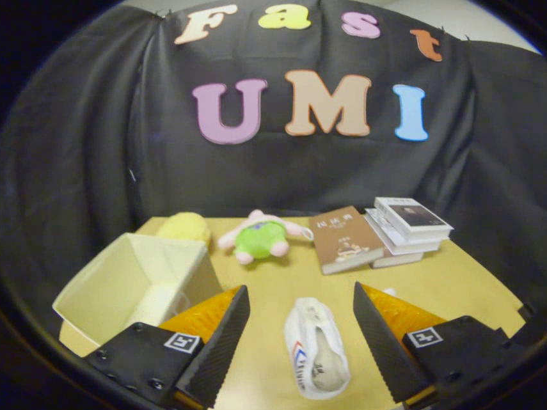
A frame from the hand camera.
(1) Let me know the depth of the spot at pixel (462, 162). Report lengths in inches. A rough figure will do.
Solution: It's about 29 inches away.
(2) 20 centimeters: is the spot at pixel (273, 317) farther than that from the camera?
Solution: yep
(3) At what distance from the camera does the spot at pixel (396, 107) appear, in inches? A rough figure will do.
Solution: Close to 28 inches.
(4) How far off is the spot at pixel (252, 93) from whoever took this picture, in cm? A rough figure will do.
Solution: It's about 74 centimeters away.
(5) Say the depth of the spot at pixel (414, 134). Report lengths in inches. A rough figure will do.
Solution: Roughly 29 inches from the viewpoint.
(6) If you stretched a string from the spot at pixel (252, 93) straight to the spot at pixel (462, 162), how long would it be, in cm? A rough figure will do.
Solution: 109 centimeters or so.
